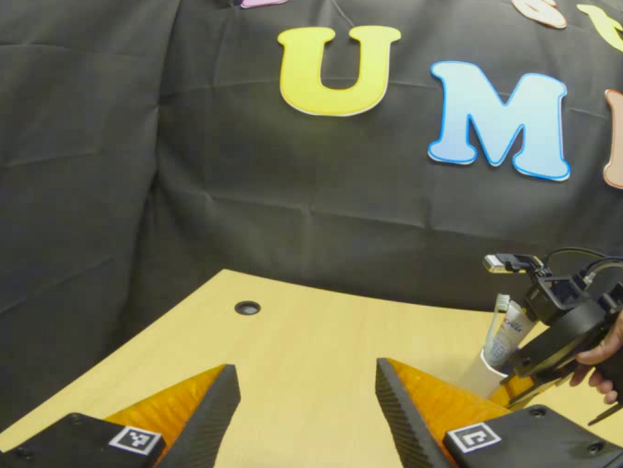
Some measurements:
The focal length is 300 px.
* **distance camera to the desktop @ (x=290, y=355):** 513 millimetres
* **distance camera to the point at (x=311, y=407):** 387 millimetres
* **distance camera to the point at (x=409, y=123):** 696 millimetres
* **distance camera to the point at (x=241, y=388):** 410 millimetres
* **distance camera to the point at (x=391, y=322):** 647 millimetres
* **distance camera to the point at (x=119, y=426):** 67 millimetres
